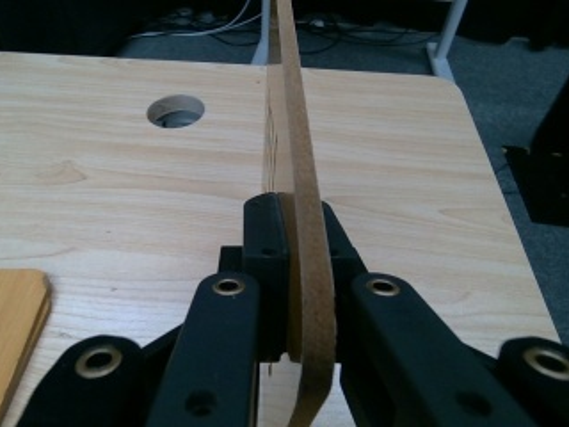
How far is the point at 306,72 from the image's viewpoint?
1.222 ft

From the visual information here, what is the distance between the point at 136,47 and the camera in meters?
1.691

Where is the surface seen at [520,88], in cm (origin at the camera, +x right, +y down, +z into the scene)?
(86.5, -46.4, 149.8)

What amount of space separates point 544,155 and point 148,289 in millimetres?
1245

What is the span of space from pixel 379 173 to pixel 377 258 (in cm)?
7.5

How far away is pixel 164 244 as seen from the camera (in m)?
0.234

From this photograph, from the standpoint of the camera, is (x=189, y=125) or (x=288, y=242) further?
(x=189, y=125)

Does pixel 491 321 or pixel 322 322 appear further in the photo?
pixel 491 321

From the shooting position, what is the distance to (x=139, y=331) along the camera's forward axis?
0.198m

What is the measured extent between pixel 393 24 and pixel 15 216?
78.19 inches

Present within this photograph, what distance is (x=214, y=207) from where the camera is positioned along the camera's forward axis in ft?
0.842

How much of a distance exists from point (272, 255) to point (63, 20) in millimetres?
1529

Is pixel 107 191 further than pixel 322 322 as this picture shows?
Yes

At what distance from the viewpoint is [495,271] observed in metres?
0.235

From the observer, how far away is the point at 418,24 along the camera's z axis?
1848mm

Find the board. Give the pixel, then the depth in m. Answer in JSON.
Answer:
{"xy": [301, 178], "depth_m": 0.084}

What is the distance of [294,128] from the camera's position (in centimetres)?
9.3

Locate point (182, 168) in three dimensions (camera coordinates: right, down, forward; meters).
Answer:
(-0.076, -0.033, 0.280)
